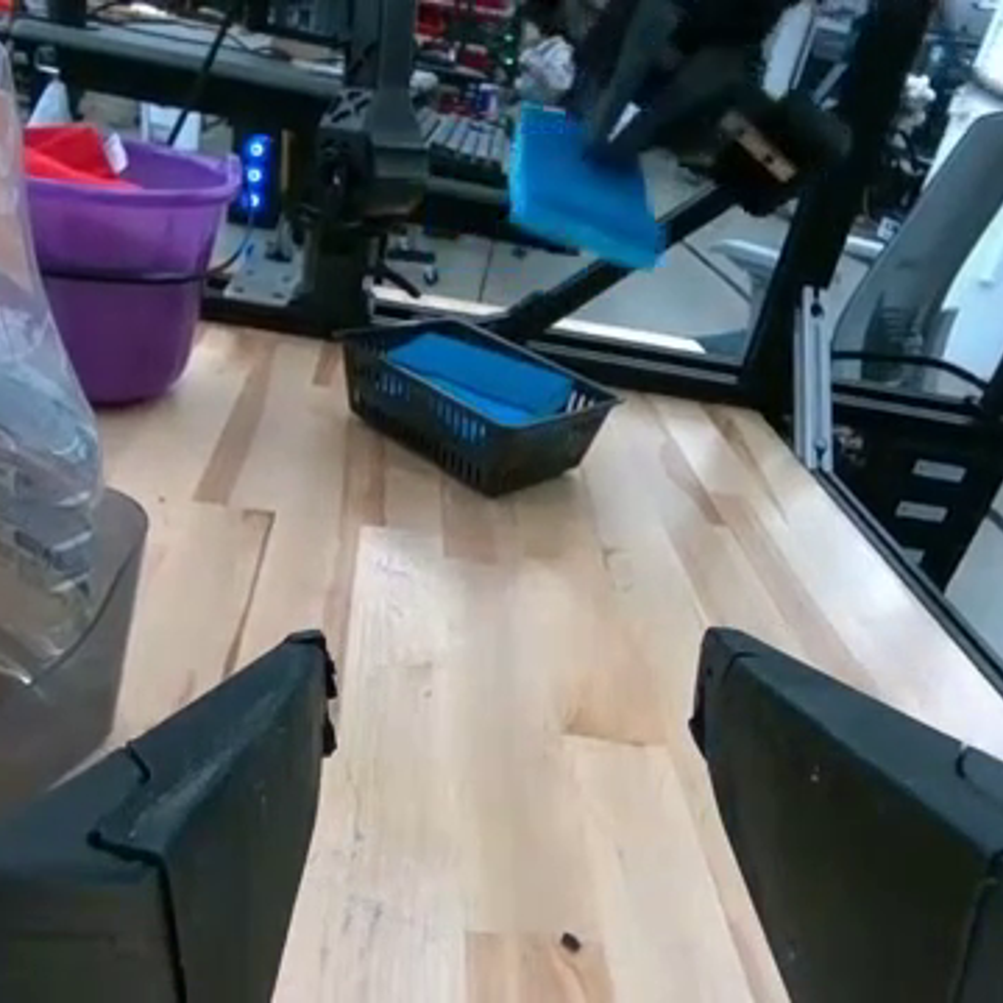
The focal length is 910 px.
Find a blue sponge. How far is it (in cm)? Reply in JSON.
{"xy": [578, 196], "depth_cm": 39.1}
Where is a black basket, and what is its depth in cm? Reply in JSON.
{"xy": [491, 455], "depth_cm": 50.6}
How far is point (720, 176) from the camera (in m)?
0.46
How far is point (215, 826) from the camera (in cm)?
6.6
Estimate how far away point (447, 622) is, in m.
0.41
